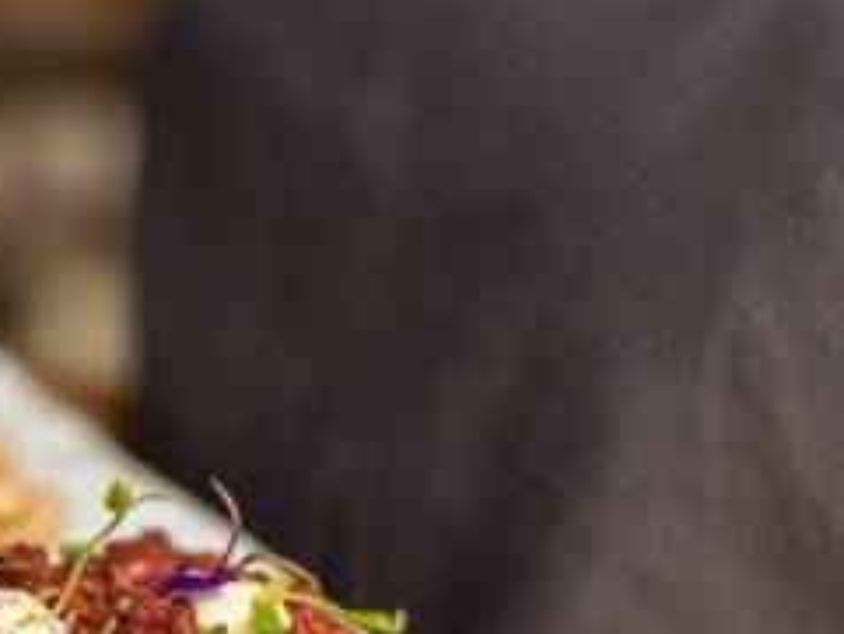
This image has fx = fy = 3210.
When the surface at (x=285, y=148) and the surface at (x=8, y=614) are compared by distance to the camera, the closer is the surface at (x=8, y=614).
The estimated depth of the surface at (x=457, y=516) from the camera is 84.1 centimeters.
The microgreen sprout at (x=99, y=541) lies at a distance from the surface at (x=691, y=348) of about 15.6 centimeters.
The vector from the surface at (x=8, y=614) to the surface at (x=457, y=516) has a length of 19.2 centimeters.
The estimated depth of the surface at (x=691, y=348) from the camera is 78.7 centimeters.
